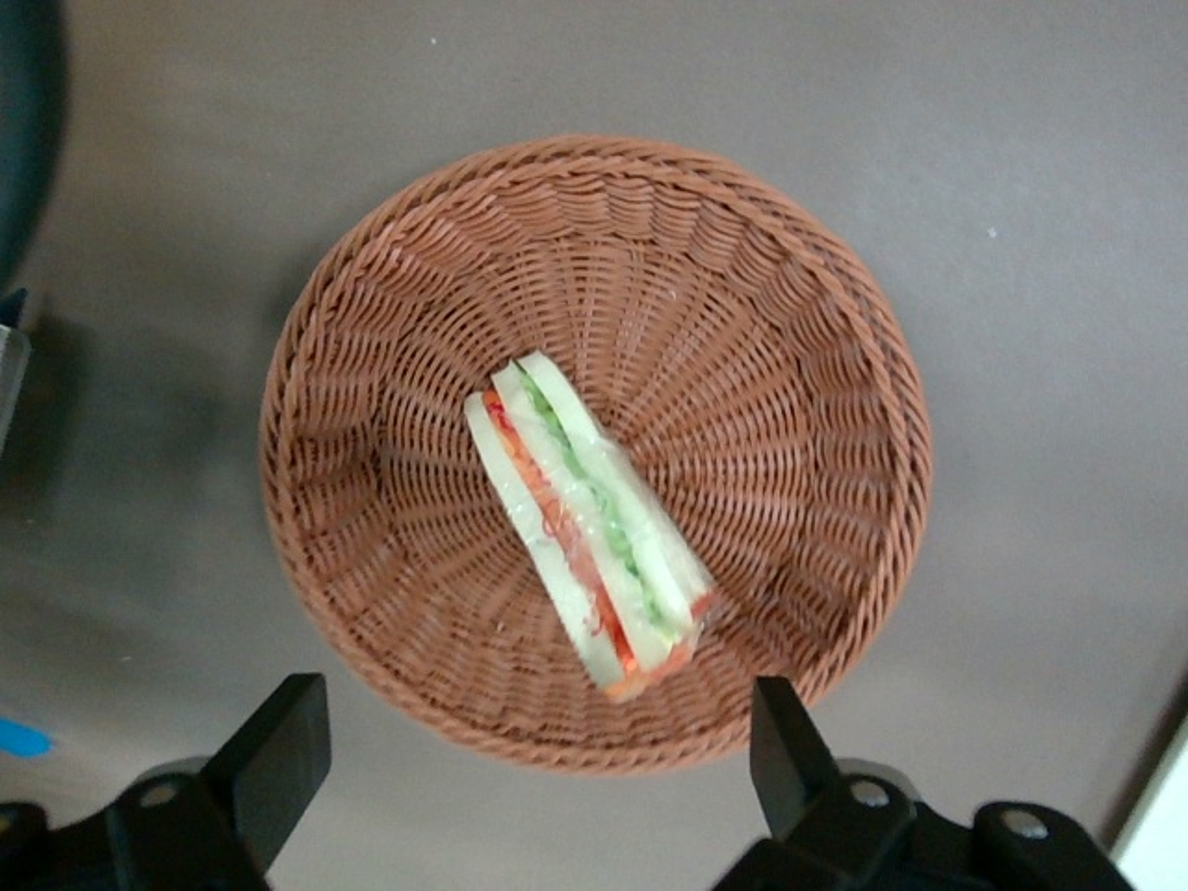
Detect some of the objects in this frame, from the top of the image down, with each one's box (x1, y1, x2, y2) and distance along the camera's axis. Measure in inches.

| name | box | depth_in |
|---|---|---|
| brown wicker basket | [262, 137, 930, 772] | 13.1 |
| wrapped sandwich | [466, 353, 715, 702] | 10.3 |

